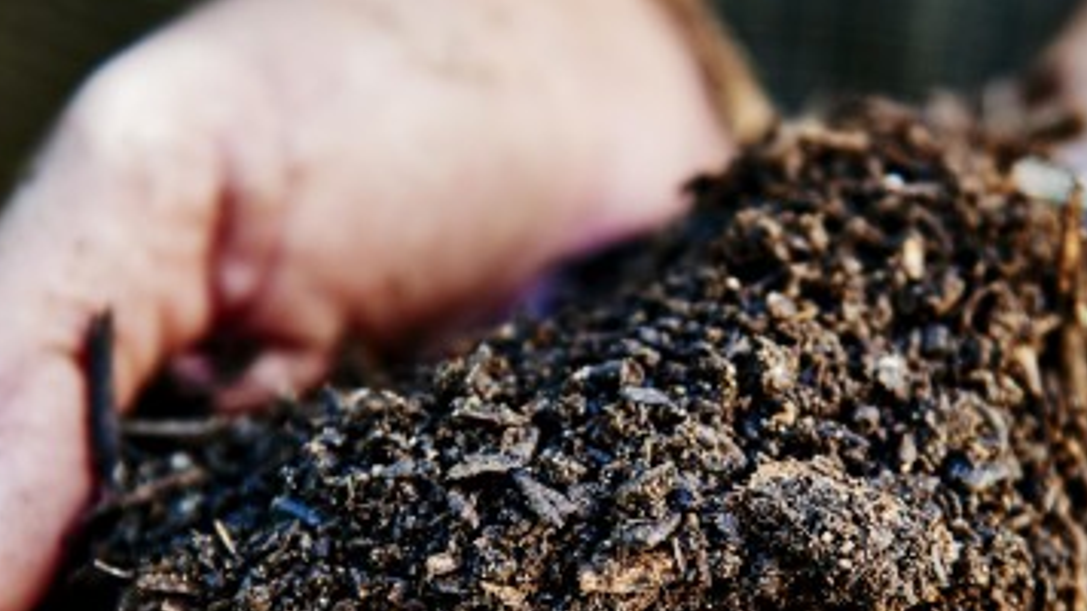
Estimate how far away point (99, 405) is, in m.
0.41
